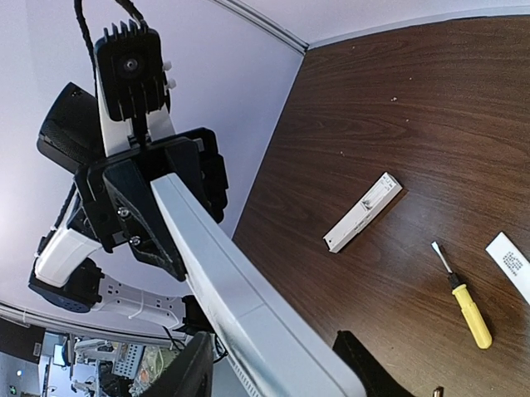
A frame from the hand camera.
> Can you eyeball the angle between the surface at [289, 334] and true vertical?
around 38°
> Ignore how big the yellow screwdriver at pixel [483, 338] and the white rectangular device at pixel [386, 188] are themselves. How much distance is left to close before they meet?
around 11.6 centimetres
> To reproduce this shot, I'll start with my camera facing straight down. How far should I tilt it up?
around 58°
